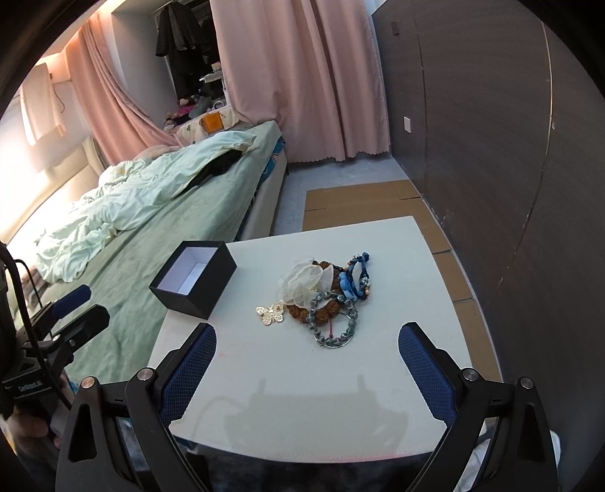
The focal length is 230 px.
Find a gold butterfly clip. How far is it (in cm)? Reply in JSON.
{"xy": [270, 314], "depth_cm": 30.6}
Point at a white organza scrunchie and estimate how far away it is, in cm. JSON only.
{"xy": [308, 280], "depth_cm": 28.6}
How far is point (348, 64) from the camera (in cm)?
109.3
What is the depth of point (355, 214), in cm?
117.2
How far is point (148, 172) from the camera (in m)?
1.040
